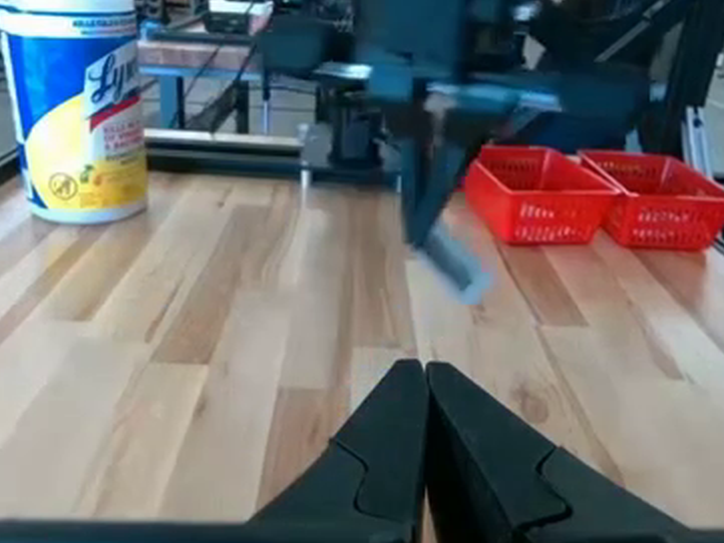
Operator: Find the depth of pixel (173, 235). Measure in centimeters. Use a full sentence.
Robot: The distance from the camera to pixel (173, 235) comes out to 58.7cm.
Operator: Depth reading at pixel (265, 489)? Measure in centimeters. Use a full sentence.
Robot: In camera coordinates, pixel (265, 489) has a depth of 31.6cm.
Operator: Which is closer to where the photo was taken from, pixel (392, 361) or pixel (432, 31)? Use a full sentence.
Robot: Between pixel (392, 361) and pixel (432, 31), the one more in the foreground is pixel (432, 31).
Operator: Pixel (678, 275) further away than pixel (422, 39)? (yes/no)
Robot: yes
